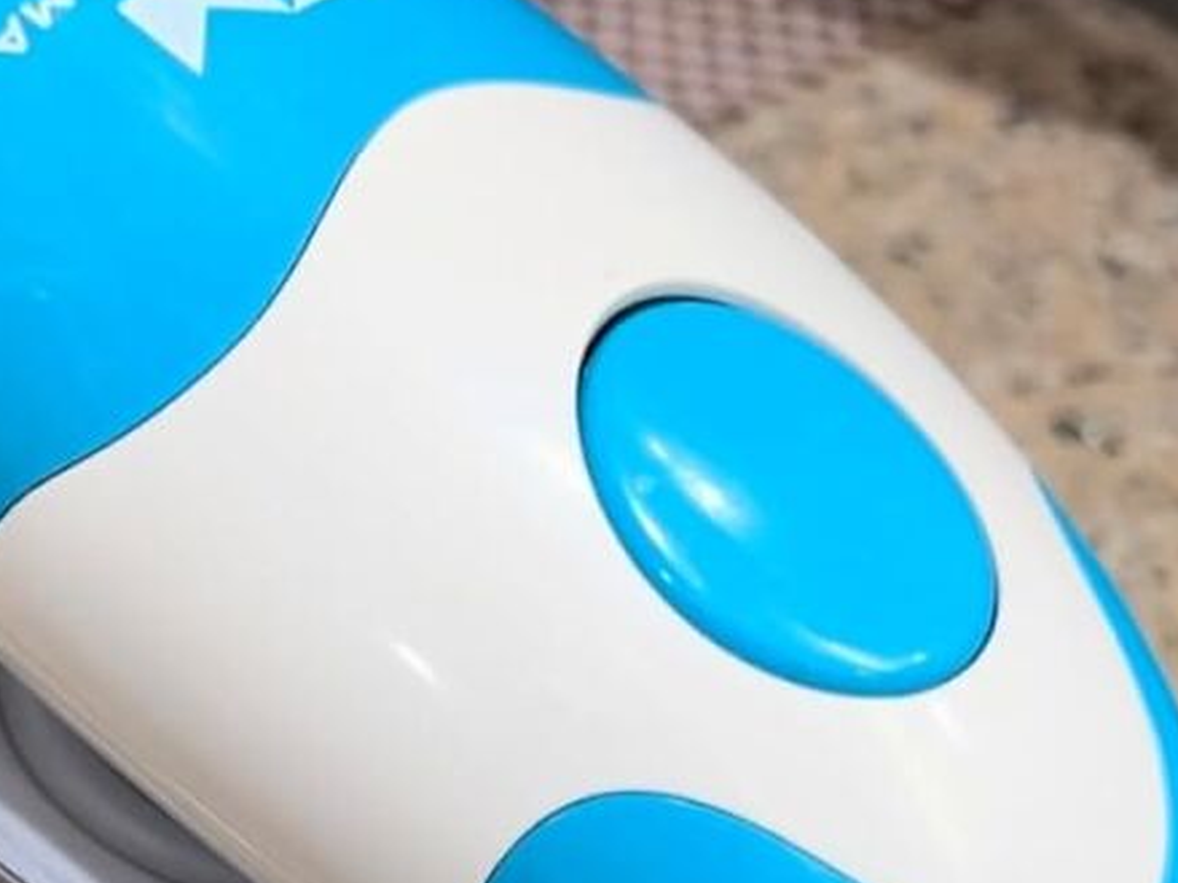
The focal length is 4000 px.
- depth of the blue oval button @ (784, 503)
Answer in millimeters. Write numbers in words.
- three hundred twenty-three millimetres
- How far is the can metal lid @ (76, 822) from where the picture was taken in millimeters? Write numbers in words.
- three hundred fifty-eight millimetres
- Would you say pixel (505, 422) lies more than 140 millimetres from where the camera is? Yes or no?
- yes
- Say the depth of pixel (232, 637). Answer in millimeters. Write numbers in words.
- three hundred twenty millimetres
- What distance is there between pixel (605, 495) and the can metal lid @ (76, 822) in millimeters? Write numbers in words.
- sixty-five millimetres
- Find the distance between pixel (277, 830) and the camera. Answer in millimeters. Write numbers in words.
- three hundred twenty-three millimetres
- Please tell me the depth of pixel (605, 495) as seen from the camera. Answer in millimeters. Write numbers in words.
- three hundred nineteen millimetres
- In three-dimensional space, how far apart are the blue oval button @ (784, 503) and pixel (277, 830) in millimeters? Write numbers in words.
- forty-nine millimetres
